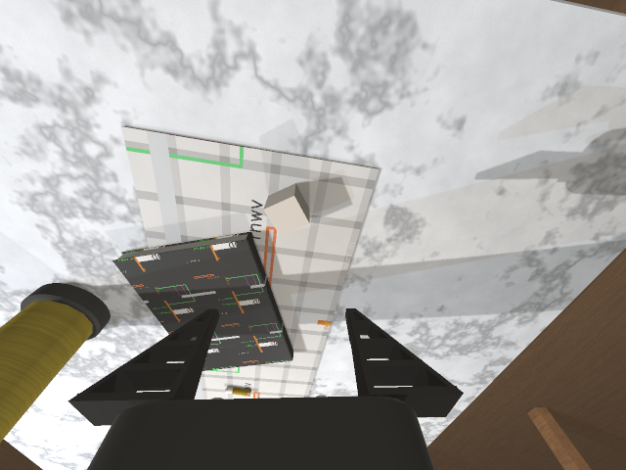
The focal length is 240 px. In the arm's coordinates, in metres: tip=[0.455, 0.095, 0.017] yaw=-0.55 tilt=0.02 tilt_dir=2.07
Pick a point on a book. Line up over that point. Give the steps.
Book: pixel (213, 285)
Going straight down, the gripper lands at: (293, 219)
Gap right in the picture ≈ -0.097 m
Gap up in the picture ≈ -0.100 m
Picture right, in the arm's axes = (cos(yaw), sin(yaw)) = (cos(-0.55), sin(-0.55)) = (0.853, -0.523)
Picture up, in the arm's axes = (-sin(yaw), cos(yaw)) = (0.523, 0.853)
Move = gap right · picture right + gap up · picture up = -0.097 · (0.853, -0.523) + (-0.100) · (0.523, 0.853) = (-0.135, -0.035) m
New position = tip + move = (0.455, 0.095) + (-0.135, -0.035) = (0.320, 0.060) m
Length of the move = √((-0.135)² + (-0.035)²) = 0.139 m
Lined up before the move (within 0.02 m)? 0.139 ≥ 0.02, so no
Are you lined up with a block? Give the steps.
Block: pixel (288, 210)
Going straight down, the gripper lands at: (293, 219)
Gap right in the picture ≈ -0.005 m
Gap up in the picture ≈ 0.009 m
Picture right, in the arm's axes = (cos(yaw), sin(yaw)) = (cos(-0.55), sin(-0.55)) = (0.853, -0.523)
Picture up, in the arm's axes = (-sin(yaw), cos(yaw)) = (0.523, 0.853)
Move = gap right · picture right + gap up · picture up = -0.005 · (0.853, -0.523) + 0.009 · (0.523, 0.853) = (0.000, 0.010) m
New position = tip + move = (0.455, 0.095) + (0.000, 0.010) = (0.455, 0.105) m
Length of the move = √(0.000² + 0.010²) = 0.010 m
Lined up (within 0.02 m)? 0.010 < 0.02, so yes
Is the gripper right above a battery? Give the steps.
Battery: pixel (238, 391)
Going straight down, the gripper lands at: (293, 219)
Gap right in the picture ≈ -0.104 m
Gap up in the picture ≈ -0.365 m
Picture right, in the arm's axes = (cos(yaw), sin(yaw)) = (cos(-0.55), sin(-0.55)) = (0.853, -0.523)
Picture up, in the arm's axes = (-sin(yaw), cos(yaw)) = (0.523, 0.853)
Move = gap right · picture right + gap up · picture up = -0.104 · (0.853, -0.523) + (-0.365) · (0.523, 0.853) = (-0.280, -0.257) m
New position = tip + move = (0.455, 0.095) + (-0.280, -0.257) = (0.175, -0.162) m
Length of the move = √((-0.280)² + (-0.257)²) = 0.380 m
Lined up (within 0.02 m)? 0.380 ≥ 0.02, so no
